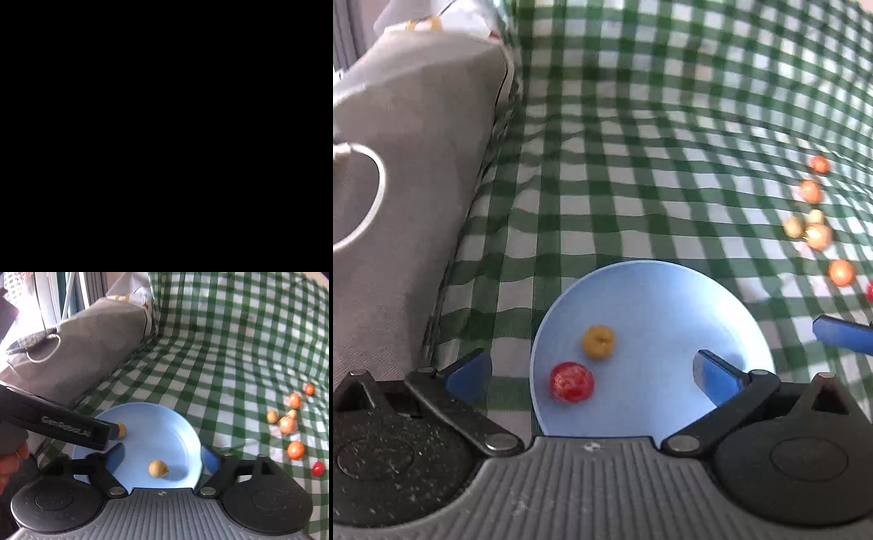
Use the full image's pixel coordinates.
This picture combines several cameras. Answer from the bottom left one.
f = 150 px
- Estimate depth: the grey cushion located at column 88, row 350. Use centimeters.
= 28.9
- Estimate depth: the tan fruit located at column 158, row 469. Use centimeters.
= 19.7
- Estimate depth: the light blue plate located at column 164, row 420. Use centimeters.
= 26.5
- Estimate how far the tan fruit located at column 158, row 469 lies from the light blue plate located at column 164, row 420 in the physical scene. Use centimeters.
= 9.2
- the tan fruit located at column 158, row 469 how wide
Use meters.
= 0.027
